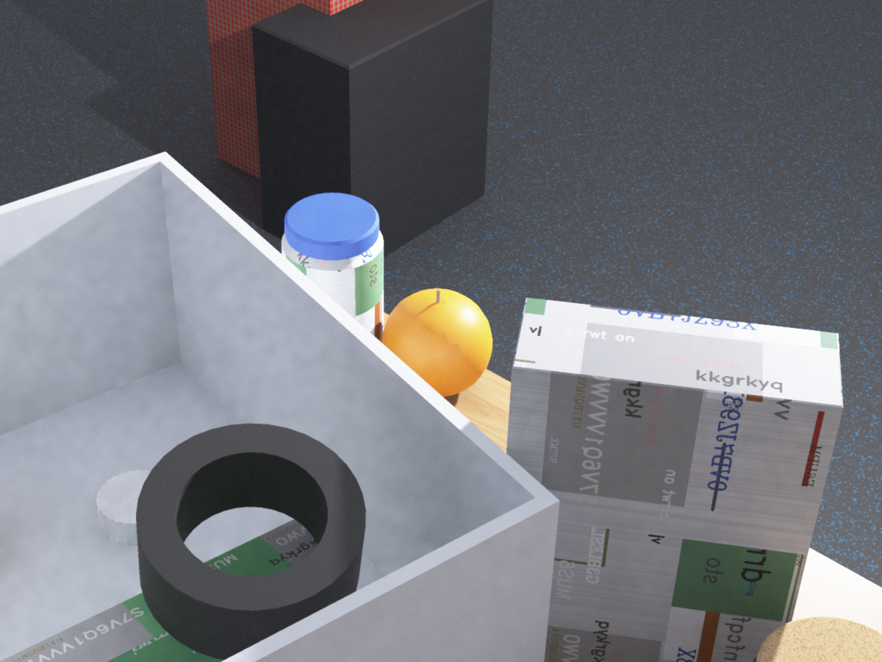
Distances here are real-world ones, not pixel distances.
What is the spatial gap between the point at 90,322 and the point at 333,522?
1.085 feet

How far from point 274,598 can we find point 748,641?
0.891 feet

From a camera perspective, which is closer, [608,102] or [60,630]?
[60,630]

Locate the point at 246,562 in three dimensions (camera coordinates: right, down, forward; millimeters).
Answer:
(-103, 123, 814)

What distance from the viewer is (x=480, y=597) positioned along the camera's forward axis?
2.467 feet

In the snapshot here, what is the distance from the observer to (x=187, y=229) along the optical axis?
39.17 inches

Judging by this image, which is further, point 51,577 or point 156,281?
point 156,281

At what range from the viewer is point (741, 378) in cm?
74.5

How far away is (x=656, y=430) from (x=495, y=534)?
9.8 centimetres

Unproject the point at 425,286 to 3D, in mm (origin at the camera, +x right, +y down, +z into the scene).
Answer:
(-24, -69, 2362)

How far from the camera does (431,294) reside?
105.4cm

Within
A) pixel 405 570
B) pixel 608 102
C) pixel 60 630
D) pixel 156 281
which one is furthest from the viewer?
pixel 608 102

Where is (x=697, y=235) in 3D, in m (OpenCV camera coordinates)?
(0.417, -0.155, 2.490)

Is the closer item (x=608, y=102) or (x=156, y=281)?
(x=156, y=281)

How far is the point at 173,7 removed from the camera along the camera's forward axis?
10.176 feet

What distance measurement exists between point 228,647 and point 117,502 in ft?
0.744

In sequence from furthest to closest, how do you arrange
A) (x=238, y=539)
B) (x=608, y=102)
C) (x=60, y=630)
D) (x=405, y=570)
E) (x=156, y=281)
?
(x=608, y=102) > (x=156, y=281) > (x=238, y=539) > (x=60, y=630) > (x=405, y=570)

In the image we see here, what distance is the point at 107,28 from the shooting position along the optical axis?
3.023 metres

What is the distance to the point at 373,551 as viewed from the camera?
3.073 feet

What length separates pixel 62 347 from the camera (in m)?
1.022

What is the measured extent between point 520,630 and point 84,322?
1.299ft

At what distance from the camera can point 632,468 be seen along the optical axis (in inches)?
30.52

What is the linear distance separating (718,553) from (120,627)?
0.311 m
